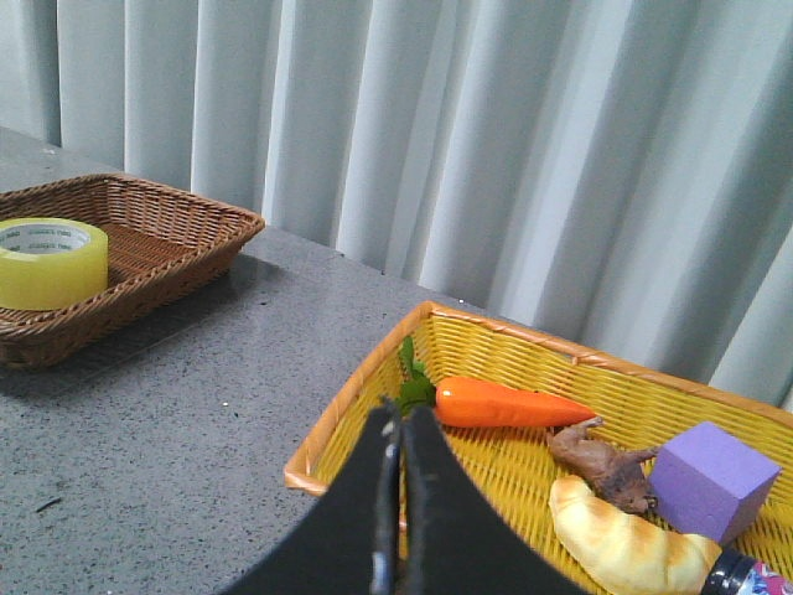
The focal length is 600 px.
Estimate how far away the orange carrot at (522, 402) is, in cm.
53.2
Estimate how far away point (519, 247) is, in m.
0.752
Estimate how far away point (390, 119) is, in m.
0.760
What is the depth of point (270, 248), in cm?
80.3
